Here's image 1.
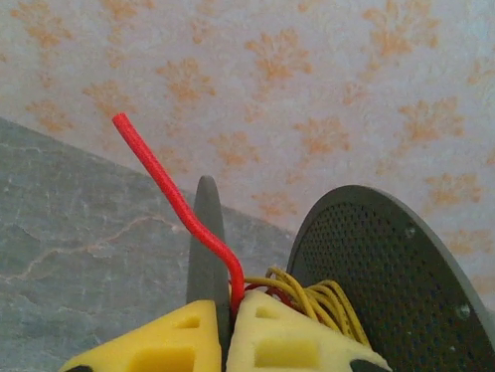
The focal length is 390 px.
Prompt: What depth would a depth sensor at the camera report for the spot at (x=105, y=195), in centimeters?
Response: Somewhere near 45.0 centimeters.

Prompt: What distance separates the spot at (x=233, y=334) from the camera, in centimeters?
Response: About 7.4 centimeters from the camera.

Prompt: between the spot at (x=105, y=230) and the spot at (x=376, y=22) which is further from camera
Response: The spot at (x=105, y=230) is the more distant one.

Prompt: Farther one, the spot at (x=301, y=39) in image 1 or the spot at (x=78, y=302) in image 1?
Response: The spot at (x=78, y=302) in image 1 is more distant.

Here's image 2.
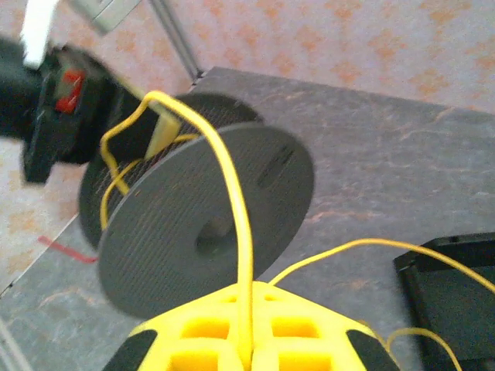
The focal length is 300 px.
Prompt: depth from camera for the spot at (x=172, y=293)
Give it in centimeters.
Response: Depth: 25.4 centimeters.

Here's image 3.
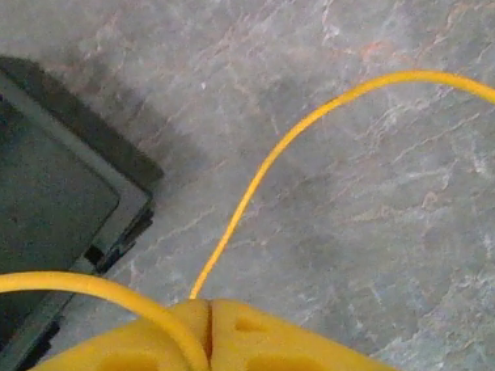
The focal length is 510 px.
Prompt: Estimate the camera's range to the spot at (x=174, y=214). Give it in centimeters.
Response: I'd say 28.7 centimeters.

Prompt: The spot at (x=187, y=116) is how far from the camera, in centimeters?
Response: The spot at (x=187, y=116) sits about 27.7 centimeters away.

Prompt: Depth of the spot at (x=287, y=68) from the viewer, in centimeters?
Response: Somewhere near 26.9 centimeters.

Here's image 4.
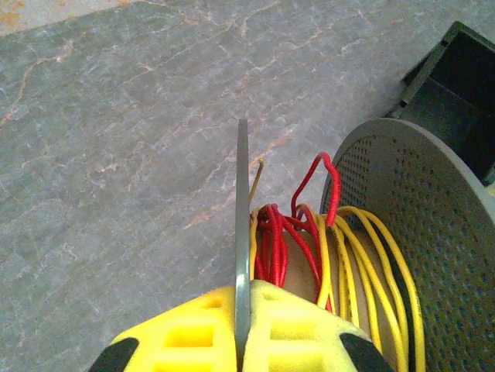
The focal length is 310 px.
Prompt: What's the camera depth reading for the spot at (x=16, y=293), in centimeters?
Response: It's about 34.1 centimeters away.

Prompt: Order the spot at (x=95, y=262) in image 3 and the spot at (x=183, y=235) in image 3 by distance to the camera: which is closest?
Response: The spot at (x=95, y=262) in image 3.

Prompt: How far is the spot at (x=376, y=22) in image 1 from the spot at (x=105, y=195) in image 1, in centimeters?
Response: It's about 33.5 centimeters.

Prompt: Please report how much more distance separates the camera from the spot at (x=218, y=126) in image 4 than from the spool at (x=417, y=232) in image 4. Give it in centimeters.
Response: It's 27.5 centimeters farther away.

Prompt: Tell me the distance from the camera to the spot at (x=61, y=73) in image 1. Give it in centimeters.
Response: Somewhere near 38.8 centimeters.

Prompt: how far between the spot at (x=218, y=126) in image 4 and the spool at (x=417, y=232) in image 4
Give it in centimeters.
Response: The distance is about 30.5 centimeters.

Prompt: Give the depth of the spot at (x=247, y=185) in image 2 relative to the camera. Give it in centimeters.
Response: Estimated at 23.2 centimeters.

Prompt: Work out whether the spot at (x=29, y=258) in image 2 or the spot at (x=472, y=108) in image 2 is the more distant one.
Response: The spot at (x=29, y=258) in image 2, by depth.

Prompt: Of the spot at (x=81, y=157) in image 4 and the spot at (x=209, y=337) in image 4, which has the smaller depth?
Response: The spot at (x=209, y=337) in image 4 is closest.

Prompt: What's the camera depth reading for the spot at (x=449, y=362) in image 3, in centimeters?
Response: Depth: 28.9 centimeters.

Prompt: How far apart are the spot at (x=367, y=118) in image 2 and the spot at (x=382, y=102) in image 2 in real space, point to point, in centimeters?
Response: Roughly 4.7 centimeters.

